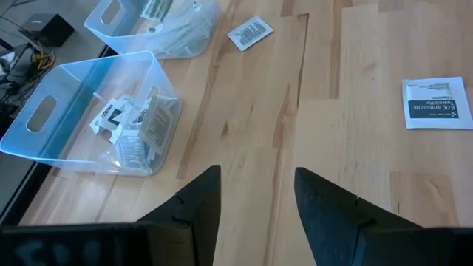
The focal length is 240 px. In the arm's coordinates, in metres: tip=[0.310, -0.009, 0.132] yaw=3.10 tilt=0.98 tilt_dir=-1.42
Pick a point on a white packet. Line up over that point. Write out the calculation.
White packet: at (434, 96)
Going straight down, the gripper lands at: (289, 236)
Offset right in the image: about 0.153 m
Offset up in the image: about 0.114 m
Image right, in the arm's axes = (cos(yaw), sin(yaw)) = (cos(3.10), sin(3.10)) = (-0.999, 0.042)
Image up, in the arm's axes = (-sin(yaw), cos(yaw)) = (-0.042, -0.999)
Move = offset right * image right + offset up * image up = 0.153 * (-0.999, 0.042) + 0.114 * (-0.042, -0.999) = (-0.158, -0.107) m
New position = tip + move = (0.310, -0.009) + (-0.158, -0.107) = (0.152, -0.116) m
Distance to move = sqrt((-0.158)^2 + (-0.107)^2) = 0.191 m
Lined up to begin with (within 0.02 m)? 0.191 >= 0.02, so no
